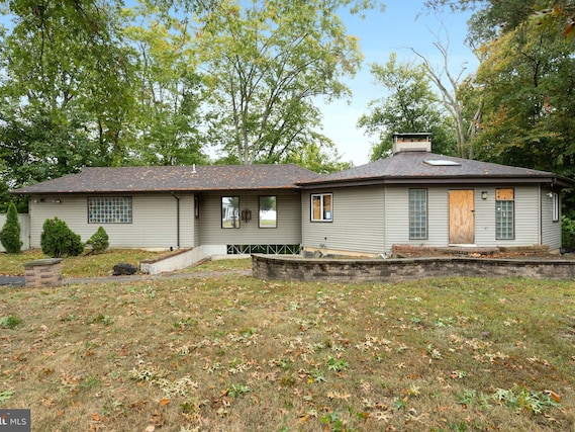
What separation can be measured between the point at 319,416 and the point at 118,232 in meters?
13.9

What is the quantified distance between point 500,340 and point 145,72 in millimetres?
8680

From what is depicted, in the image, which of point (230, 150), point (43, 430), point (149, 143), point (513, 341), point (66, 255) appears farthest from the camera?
point (230, 150)

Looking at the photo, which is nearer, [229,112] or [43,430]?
[43,430]

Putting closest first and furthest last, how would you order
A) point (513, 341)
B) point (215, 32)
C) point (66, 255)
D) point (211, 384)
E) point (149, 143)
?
point (211, 384)
point (513, 341)
point (215, 32)
point (66, 255)
point (149, 143)

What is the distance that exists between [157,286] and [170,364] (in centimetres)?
415

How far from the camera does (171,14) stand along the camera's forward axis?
6947 millimetres

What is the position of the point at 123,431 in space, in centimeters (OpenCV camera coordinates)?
(-127, 167, 242)

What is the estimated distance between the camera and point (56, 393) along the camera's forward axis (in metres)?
2.91

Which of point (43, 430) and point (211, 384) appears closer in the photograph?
point (43, 430)

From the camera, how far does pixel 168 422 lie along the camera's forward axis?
2528mm

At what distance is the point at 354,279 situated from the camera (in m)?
7.37

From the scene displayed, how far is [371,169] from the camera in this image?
39.8 ft

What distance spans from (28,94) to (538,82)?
793 inches

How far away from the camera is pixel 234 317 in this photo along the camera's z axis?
501cm

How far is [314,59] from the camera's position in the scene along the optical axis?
25153 mm

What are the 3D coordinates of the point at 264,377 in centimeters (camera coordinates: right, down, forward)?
(-24, 165, 321)

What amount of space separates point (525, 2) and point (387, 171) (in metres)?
6.25

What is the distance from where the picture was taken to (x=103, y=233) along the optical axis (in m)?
12.6

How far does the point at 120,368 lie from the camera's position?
3381 millimetres

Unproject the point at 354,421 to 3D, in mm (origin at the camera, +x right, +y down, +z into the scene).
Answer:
(540, 1665, 2561)

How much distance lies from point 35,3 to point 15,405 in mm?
7508

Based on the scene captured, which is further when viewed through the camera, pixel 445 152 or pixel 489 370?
pixel 445 152
